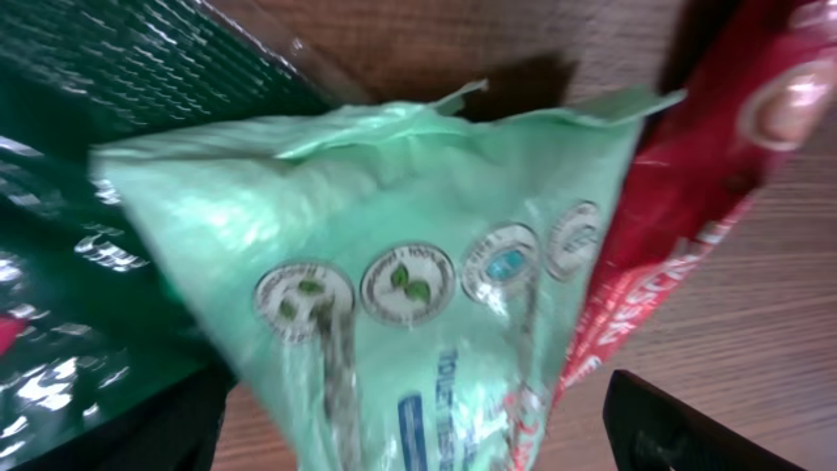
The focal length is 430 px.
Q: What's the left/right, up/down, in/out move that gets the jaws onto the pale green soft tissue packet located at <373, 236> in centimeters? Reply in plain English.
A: To get to the pale green soft tissue packet located at <373, 236>: 0.7 cm left, 4.1 cm up and 0.8 cm back.
